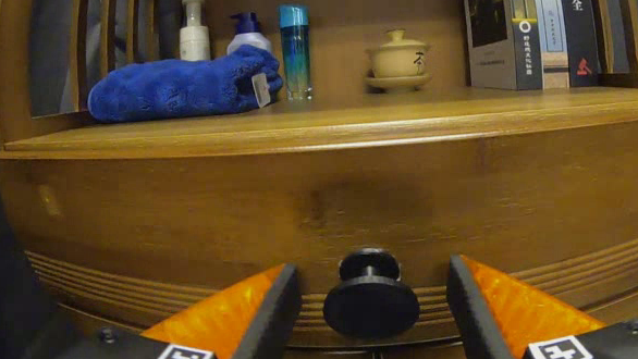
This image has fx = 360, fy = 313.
As seen in the photo, which lies farther from the camera: the blue towel located at <178, 89> or the spot at <228, 174>?
blue towel located at <178, 89>
Depth-wise, which is further back, the closed drawer located at <363, 210> or the spot at <594, 84>?
spot at <594, 84>
Looking from the camera, how much further away is the lidded cup located at <397, 59> than the spot at <407, 180> (mm)?
232
